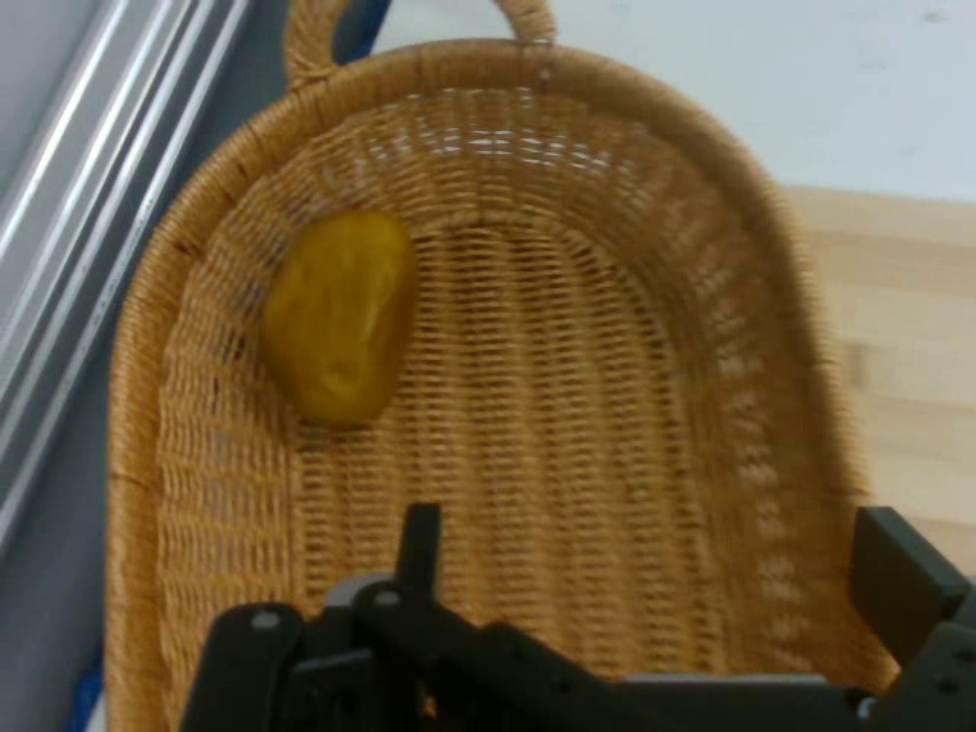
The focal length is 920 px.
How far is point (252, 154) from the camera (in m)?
0.38
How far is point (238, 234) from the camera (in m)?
0.39
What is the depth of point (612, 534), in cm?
37.4
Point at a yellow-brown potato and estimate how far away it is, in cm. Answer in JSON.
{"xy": [337, 337], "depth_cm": 36.3}
